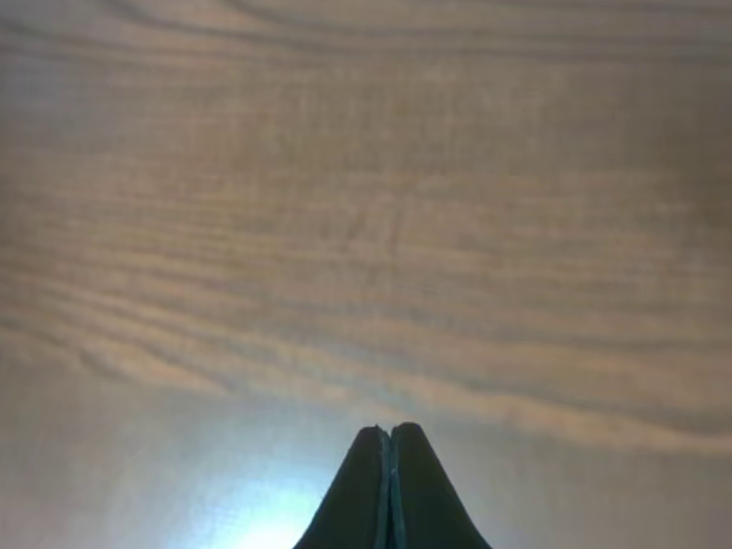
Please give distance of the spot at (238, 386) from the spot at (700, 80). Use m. Around 0.280 metres
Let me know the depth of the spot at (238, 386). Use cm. Around 30.2 centimetres
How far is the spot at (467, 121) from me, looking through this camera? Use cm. Around 29.0 centimetres
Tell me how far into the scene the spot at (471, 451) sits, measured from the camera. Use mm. Around 266 millimetres
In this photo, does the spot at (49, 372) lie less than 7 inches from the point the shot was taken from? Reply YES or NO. NO
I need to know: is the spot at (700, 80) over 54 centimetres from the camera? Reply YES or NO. NO
